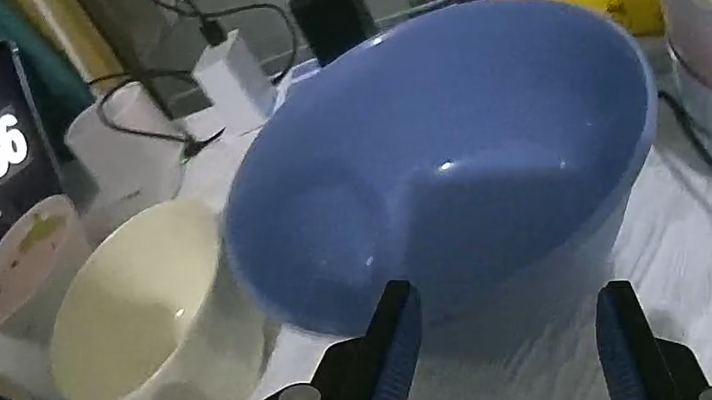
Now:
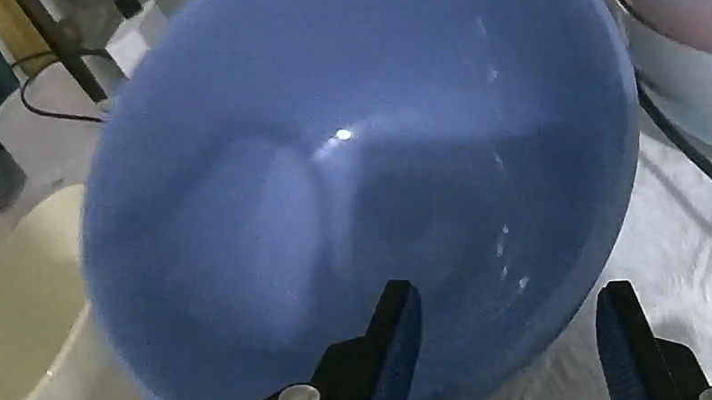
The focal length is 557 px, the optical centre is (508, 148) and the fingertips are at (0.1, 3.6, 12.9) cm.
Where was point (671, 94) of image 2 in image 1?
out of view
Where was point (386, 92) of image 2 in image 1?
[456, 142]
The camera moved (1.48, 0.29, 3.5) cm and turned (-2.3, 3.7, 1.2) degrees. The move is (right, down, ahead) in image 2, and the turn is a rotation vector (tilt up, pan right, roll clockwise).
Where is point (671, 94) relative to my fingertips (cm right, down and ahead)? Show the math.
Same point in image 1: out of view, so can't triangulate
Depth ~ 17.0 cm
Right of the camera ~ 5.2 cm
Down from the camera ~ -1.7 cm
Offset = (right, down, depth) - fingertips = (5.2, -1.7, 17.0) - (0.1, 3.6, 12.9) = (5.1, -5.3, 4.1) cm
Would the fingertips close on that exact spot? no
